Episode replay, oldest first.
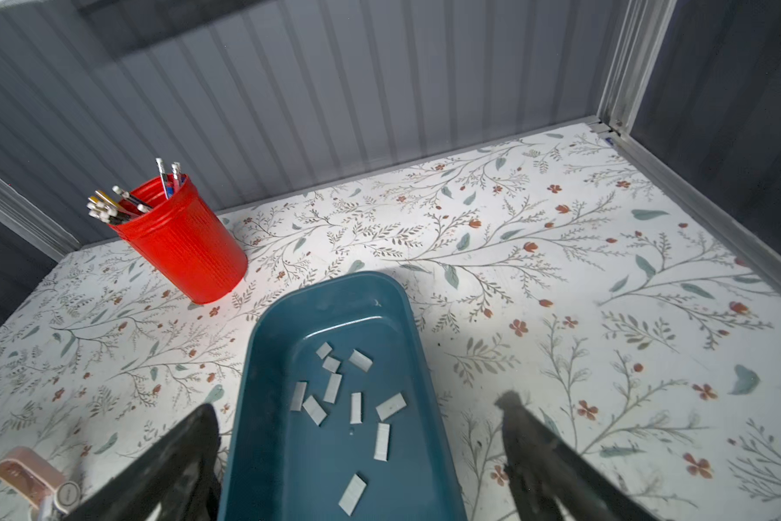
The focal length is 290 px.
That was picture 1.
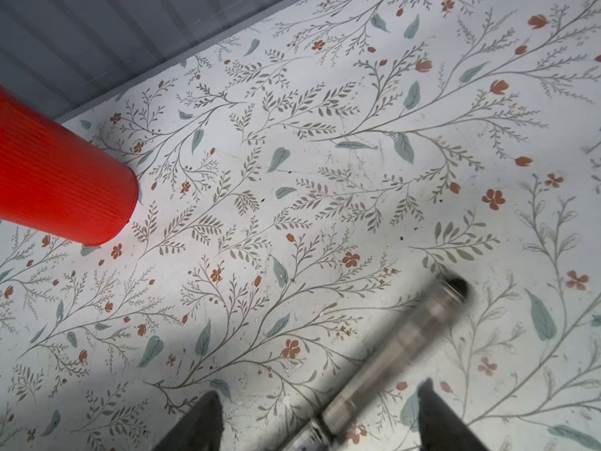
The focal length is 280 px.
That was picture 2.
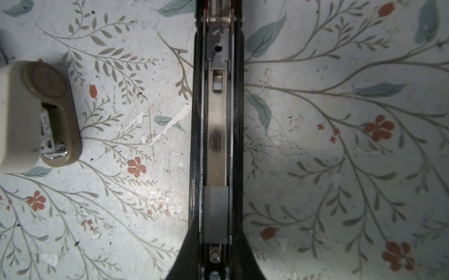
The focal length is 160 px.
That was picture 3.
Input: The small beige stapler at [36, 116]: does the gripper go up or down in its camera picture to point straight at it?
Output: up
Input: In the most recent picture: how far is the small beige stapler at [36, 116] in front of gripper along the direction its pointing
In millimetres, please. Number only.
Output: 32
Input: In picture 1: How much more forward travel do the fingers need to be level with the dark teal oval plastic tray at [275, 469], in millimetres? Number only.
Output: 91
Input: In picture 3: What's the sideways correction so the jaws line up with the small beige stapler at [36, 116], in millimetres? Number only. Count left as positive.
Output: 110
